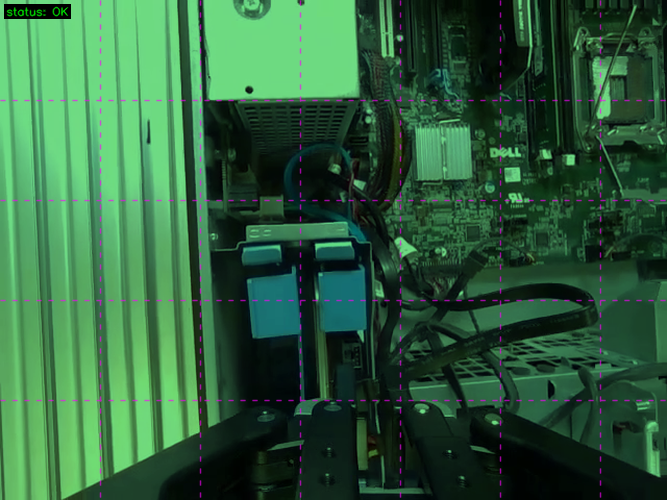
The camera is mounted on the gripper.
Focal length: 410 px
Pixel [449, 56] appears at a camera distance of 0.321 m.
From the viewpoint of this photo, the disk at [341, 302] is 0.178 m away.
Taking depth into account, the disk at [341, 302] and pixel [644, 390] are 0.153 m apart.
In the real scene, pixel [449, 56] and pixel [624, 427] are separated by 0.275 m, point to point.
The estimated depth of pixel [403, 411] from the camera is 0.118 m.
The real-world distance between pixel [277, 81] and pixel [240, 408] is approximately 0.180 m.
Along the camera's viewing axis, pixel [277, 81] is 0.166 m out.
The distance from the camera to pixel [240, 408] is 0.240 m.
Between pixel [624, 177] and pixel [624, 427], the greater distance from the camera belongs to pixel [624, 177].
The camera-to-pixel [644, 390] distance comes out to 0.195 m.
